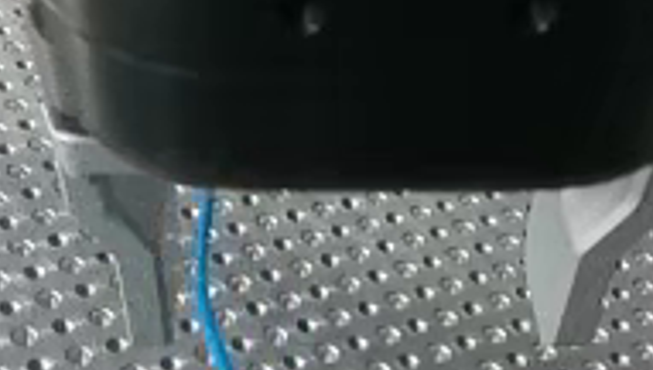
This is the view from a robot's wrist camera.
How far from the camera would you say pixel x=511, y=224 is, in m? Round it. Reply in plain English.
The distance between the lens and pixel x=511, y=224 is 0.46 meters.
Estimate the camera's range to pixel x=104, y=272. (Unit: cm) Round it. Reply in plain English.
The camera sees pixel x=104, y=272 at a depth of 38 centimeters.
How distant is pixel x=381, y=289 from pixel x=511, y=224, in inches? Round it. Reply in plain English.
In the real scene, pixel x=511, y=224 and pixel x=381, y=289 are separated by 3 inches, point to point.
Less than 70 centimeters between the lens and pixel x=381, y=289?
Yes
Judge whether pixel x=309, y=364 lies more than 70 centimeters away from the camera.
No
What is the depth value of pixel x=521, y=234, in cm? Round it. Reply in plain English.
Pixel x=521, y=234 appears at a camera distance of 46 centimeters.
